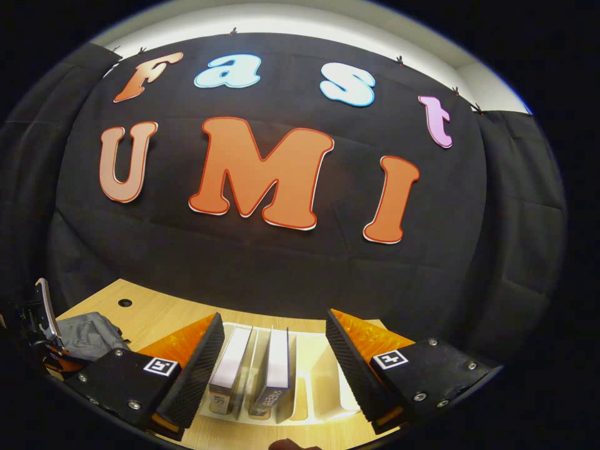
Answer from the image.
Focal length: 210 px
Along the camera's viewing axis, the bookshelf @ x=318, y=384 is 31.0 centimeters out.
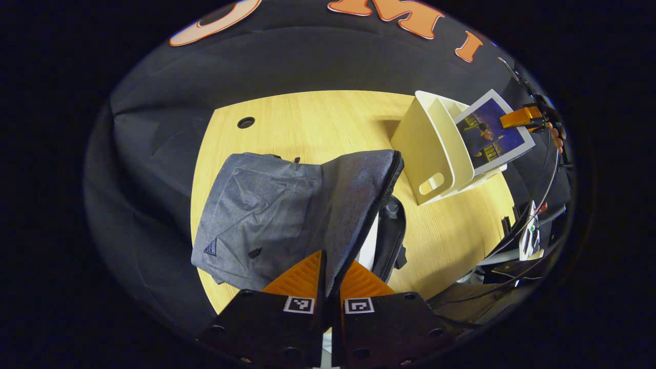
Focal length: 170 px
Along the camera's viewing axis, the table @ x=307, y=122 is 41.4 centimeters out.
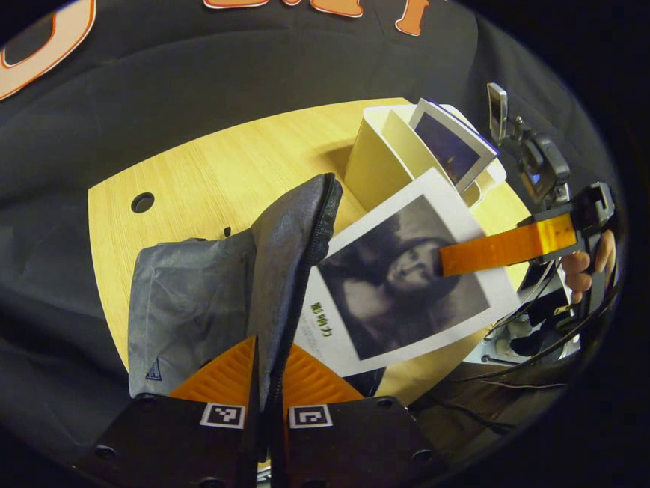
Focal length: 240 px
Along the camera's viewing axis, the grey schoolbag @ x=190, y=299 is 28.8 centimeters out.
